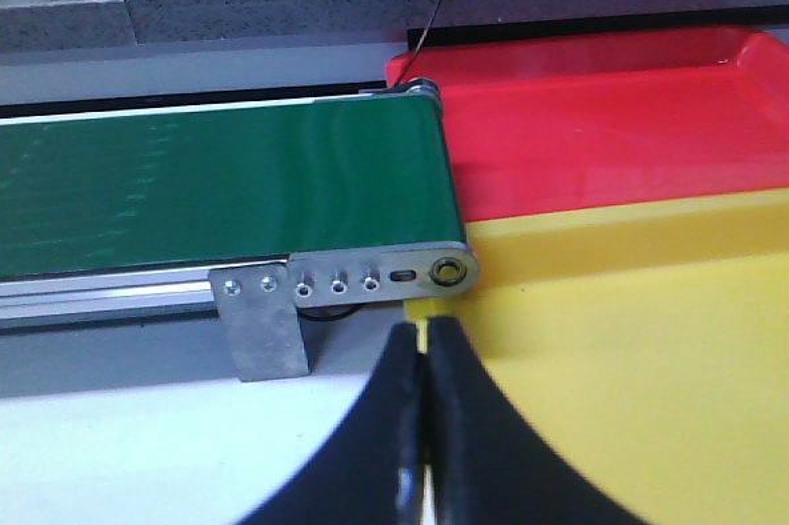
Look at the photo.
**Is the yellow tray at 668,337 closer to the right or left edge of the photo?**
right

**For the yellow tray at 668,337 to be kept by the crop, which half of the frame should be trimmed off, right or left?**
left

